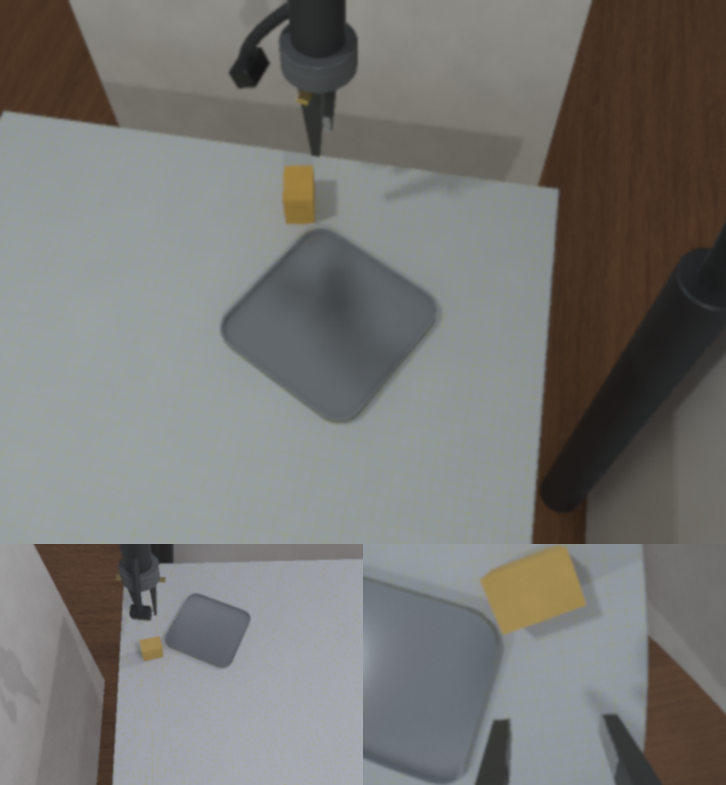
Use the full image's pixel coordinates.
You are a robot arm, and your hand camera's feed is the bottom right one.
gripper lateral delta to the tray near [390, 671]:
13.3 centimetres left.
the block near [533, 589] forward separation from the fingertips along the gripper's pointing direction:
8.3 centimetres.
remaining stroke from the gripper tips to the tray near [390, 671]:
13.3 centimetres.
